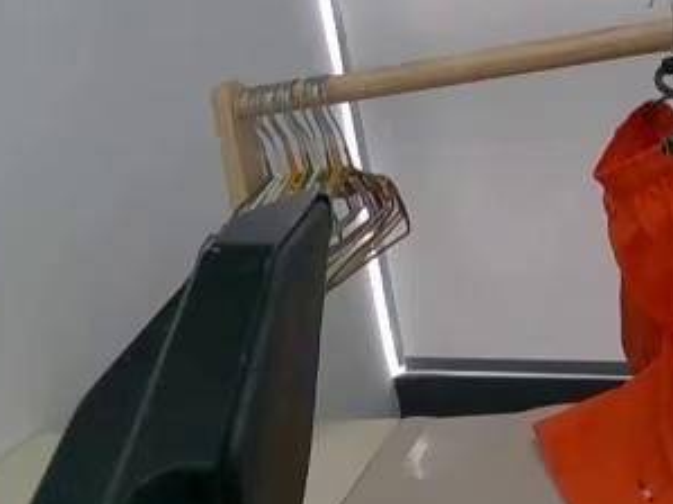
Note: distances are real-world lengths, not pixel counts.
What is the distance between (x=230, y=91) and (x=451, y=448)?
0.393 metres

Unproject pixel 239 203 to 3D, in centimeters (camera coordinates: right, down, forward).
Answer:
(-9.2, -4.8, 87.6)

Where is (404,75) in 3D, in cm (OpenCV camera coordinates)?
(6.3, -16.4, 80.9)

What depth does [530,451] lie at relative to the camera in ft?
2.282

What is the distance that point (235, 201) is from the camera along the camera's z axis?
0.878 metres

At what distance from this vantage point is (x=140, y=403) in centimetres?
6.9

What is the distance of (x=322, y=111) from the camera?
837 millimetres

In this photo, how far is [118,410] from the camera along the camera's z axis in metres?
0.069

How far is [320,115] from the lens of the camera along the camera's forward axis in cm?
83.9

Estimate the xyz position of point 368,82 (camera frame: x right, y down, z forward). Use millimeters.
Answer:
(30, -159, 822)

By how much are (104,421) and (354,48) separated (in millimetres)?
1460

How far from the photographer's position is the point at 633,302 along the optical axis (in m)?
0.654

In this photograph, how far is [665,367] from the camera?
0.615 m

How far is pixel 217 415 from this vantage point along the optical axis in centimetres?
6.7
